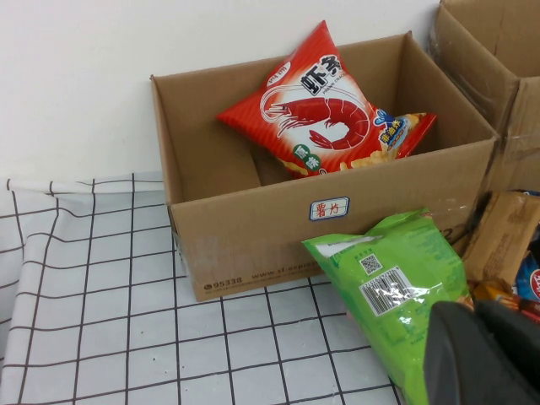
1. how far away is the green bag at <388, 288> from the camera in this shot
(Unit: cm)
Estimated at 42.5 cm.
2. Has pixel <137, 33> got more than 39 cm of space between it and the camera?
yep
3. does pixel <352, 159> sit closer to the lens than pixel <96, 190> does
yep
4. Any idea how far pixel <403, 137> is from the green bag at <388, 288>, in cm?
About 19.6 cm.
